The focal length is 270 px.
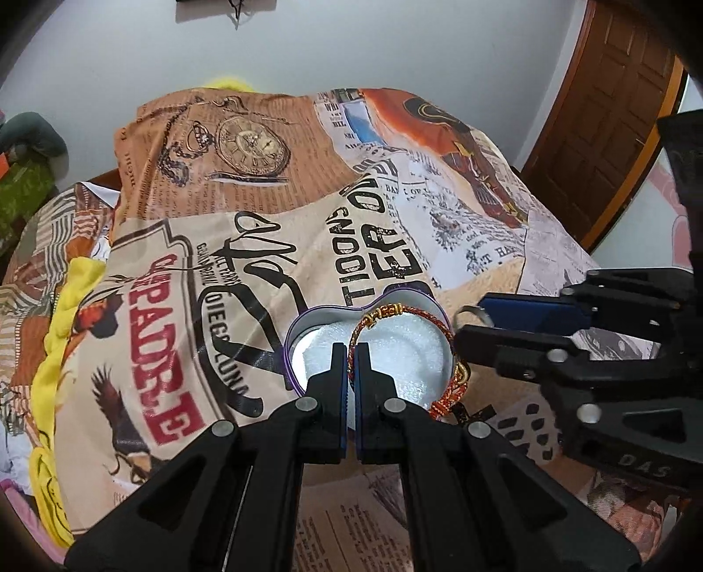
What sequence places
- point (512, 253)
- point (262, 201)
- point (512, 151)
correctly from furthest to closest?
point (512, 151), point (262, 201), point (512, 253)

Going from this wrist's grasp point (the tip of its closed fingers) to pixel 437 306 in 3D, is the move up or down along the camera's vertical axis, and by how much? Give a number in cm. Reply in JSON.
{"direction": "up", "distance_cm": 2.0}

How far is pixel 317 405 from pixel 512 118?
212.0 centimetres

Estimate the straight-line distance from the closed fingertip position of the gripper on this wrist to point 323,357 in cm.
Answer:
2.7

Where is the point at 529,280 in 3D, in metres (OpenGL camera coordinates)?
(0.147, 0.003, -0.191)

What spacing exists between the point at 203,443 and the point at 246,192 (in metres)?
0.34

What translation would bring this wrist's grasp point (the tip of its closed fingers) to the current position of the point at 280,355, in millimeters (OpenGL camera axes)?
(-46, -11, -33)

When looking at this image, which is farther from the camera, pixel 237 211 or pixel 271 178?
pixel 271 178

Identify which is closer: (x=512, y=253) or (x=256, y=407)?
(x=256, y=407)

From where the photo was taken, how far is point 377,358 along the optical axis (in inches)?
6.02

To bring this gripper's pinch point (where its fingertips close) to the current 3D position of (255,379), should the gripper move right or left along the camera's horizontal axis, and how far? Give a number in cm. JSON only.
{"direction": "left", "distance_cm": 6.0}

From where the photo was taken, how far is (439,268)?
22.4cm

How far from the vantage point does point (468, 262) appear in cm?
22.3

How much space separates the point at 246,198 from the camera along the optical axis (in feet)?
1.08

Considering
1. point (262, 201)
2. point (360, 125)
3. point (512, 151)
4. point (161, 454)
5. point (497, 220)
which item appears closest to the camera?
point (161, 454)

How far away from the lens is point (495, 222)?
283 millimetres

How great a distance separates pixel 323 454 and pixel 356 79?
1.39m

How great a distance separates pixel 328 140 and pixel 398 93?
270 millimetres

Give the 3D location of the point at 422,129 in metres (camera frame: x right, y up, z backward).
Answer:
(0.148, 0.329, -0.495)

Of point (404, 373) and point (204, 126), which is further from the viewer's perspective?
point (204, 126)

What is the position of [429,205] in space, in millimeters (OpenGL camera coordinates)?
(84, 86, -281)

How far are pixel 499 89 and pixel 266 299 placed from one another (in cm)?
187.4

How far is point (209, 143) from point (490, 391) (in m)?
0.43

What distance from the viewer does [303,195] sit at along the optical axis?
0.37 meters

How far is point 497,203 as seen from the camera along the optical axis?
0.36 m

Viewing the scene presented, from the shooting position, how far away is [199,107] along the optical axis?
1.000 ft

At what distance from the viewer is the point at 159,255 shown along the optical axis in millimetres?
267
